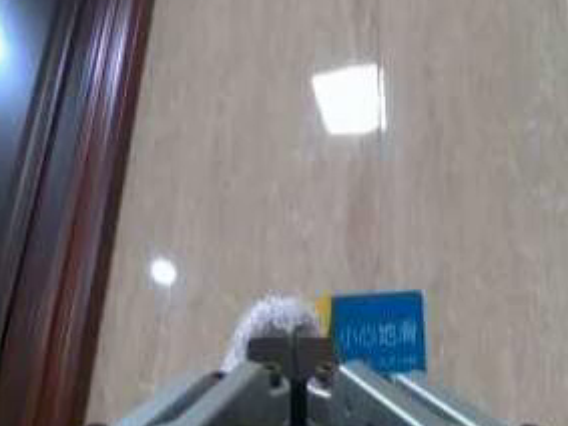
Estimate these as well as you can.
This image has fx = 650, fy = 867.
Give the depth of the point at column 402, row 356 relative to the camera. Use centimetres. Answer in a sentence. From the viewpoint of this photo, the point at column 402, row 356 is 47.9 centimeters away.
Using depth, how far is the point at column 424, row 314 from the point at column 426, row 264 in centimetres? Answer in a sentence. The Euclidean distance from the point at column 424, row 314 to the point at column 426, row 264 measures 3.1 centimeters.
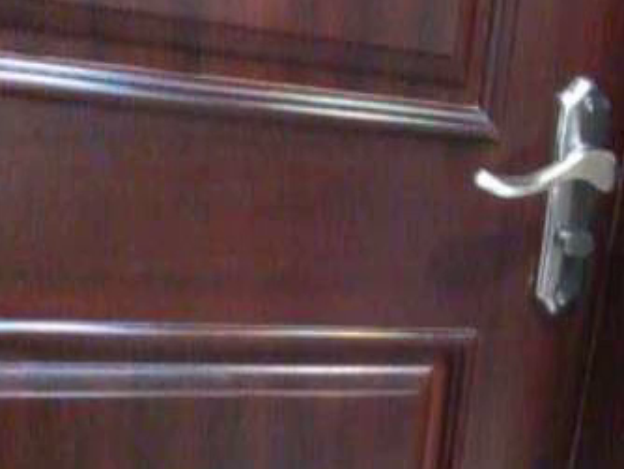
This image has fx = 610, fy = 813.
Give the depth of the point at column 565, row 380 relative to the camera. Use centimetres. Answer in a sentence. From the viewpoint of this photo, the point at column 565, row 380 is 51.8 centimeters away.
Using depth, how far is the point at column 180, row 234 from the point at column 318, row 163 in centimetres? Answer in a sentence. The Euclidean distance from the point at column 180, row 234 to the point at column 318, row 163 measures 10.8 centimeters.
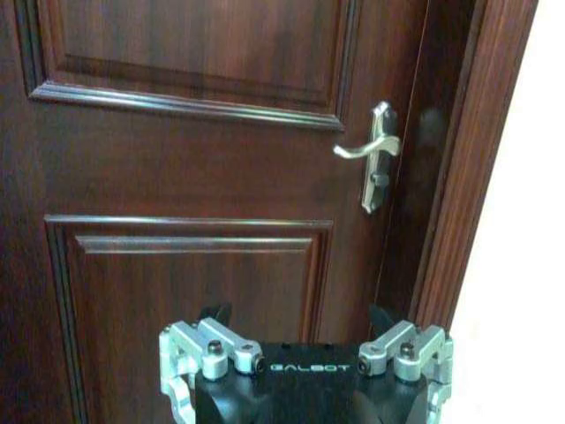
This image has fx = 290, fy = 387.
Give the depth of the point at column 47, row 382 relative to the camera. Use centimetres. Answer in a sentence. From the viewpoint of this photo, the point at column 47, row 382 is 46.8 centimeters away.
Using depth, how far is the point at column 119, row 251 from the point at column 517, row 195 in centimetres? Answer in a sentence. The Euclidean distance from the point at column 119, row 251 to the point at column 517, row 195 measures 63.4 centimeters.
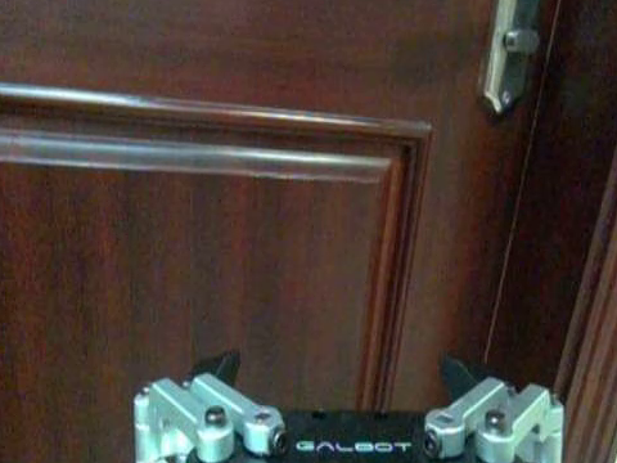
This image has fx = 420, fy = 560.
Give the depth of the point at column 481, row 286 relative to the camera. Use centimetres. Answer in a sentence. From the viewpoint of this photo, the point at column 481, row 286 is 46.1 centimeters away.
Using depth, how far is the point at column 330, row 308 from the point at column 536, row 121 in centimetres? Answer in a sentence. The Euclidean distance from the point at column 330, row 308 to the point at column 536, row 121 measures 25.2 centimeters.
